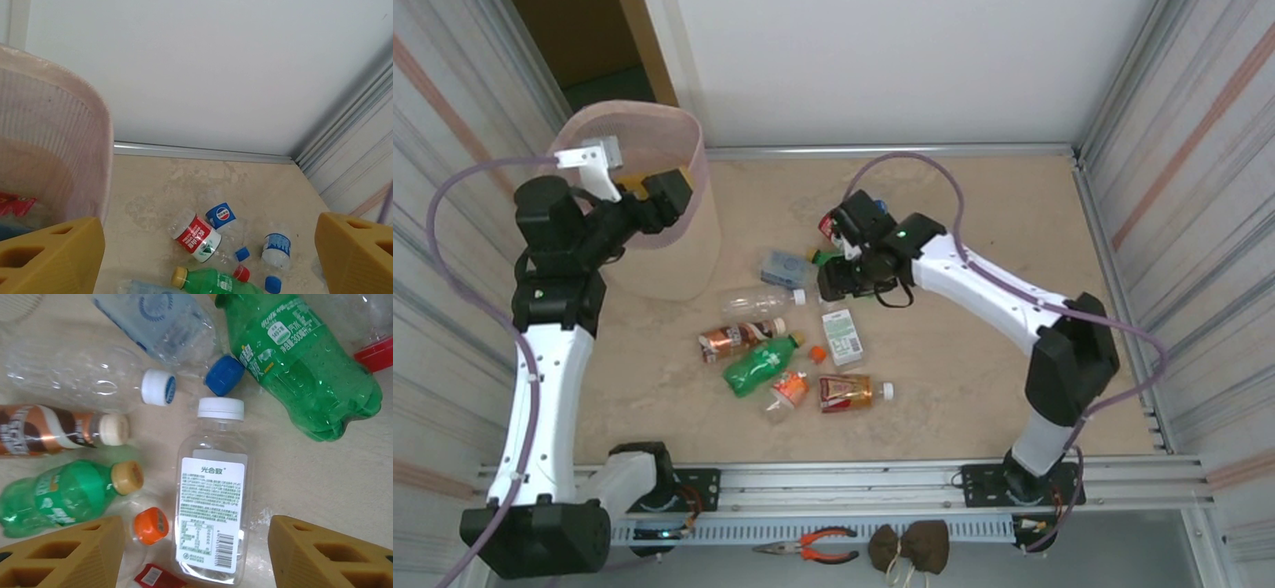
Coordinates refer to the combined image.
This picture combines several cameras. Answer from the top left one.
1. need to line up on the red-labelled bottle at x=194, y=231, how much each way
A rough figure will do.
left by 2 cm; down by 30 cm
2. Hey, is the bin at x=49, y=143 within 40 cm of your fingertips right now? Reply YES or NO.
YES
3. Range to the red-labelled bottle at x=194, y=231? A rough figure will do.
48 cm
